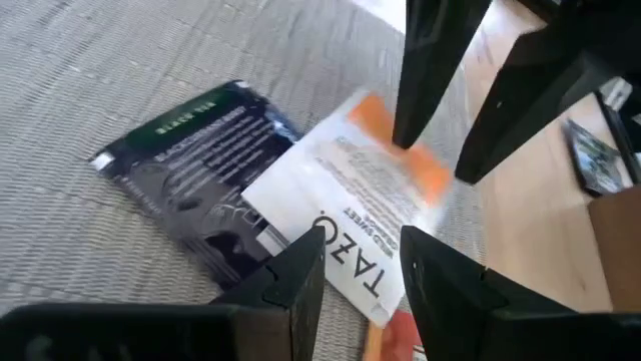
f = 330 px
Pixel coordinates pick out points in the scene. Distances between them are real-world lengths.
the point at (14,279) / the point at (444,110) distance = 21.0 centimetres
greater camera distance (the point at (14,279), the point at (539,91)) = the point at (539,91)
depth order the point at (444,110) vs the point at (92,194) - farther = the point at (444,110)
